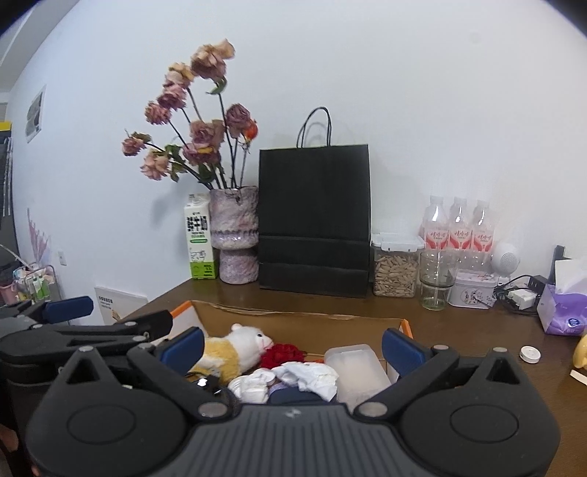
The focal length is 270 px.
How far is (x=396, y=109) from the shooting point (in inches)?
21.64

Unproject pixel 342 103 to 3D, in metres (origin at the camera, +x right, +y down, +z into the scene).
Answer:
(0.119, -0.400, 0.584)

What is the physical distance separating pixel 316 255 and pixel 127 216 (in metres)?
0.775

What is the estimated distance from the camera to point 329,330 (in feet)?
1.220

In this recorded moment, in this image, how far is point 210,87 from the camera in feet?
2.180

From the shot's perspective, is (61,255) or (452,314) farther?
(61,255)

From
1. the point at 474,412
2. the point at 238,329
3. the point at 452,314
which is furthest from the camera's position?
the point at 452,314

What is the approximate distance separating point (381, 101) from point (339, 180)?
0.254 m

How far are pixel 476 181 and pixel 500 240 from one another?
16.3cm

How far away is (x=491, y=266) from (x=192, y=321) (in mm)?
656

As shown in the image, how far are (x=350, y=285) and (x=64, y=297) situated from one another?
1.765 metres

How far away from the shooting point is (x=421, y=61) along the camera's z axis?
1.584ft

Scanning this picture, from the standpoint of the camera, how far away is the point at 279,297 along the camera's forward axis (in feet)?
2.013

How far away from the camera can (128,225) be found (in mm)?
914

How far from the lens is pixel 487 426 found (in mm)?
41

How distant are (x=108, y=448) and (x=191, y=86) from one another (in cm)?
92.2

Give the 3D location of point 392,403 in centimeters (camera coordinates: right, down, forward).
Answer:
(2.4, 3.4, 5.8)

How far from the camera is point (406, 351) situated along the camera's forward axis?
10.8 cm

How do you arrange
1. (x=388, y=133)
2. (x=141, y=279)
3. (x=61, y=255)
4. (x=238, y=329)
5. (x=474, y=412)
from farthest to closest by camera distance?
(x=61, y=255) > (x=141, y=279) > (x=388, y=133) > (x=238, y=329) > (x=474, y=412)

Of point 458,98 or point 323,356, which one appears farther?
point 458,98

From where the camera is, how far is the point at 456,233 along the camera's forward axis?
0.551 meters

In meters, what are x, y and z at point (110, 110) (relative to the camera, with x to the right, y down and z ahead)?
(-0.758, -0.635, 0.797)

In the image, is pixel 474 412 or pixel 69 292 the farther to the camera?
pixel 69 292
